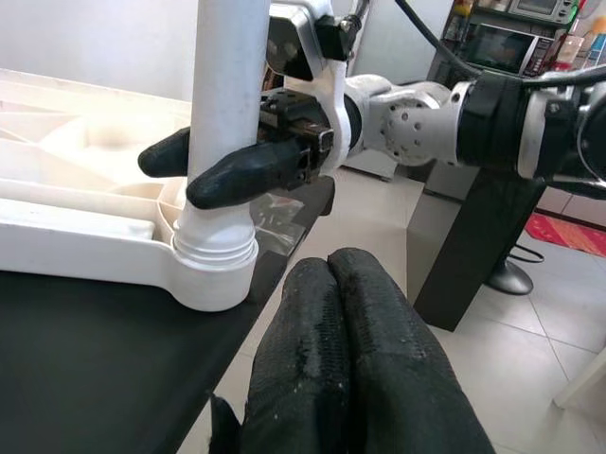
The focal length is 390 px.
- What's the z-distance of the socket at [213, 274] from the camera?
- About 25.3cm.
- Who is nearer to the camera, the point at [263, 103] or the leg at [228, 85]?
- It looks like the leg at [228, 85] is nearer.
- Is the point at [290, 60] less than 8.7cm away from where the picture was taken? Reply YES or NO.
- NO
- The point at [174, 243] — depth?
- Its depth is about 25.4cm.
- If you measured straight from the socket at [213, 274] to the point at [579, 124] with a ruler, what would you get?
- Straight line: 24.0cm.
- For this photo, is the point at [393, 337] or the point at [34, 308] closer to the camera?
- Closer: the point at [393, 337]
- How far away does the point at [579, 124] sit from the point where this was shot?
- The depth is 22.4cm.
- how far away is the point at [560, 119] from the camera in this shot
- About 22.6cm from the camera.
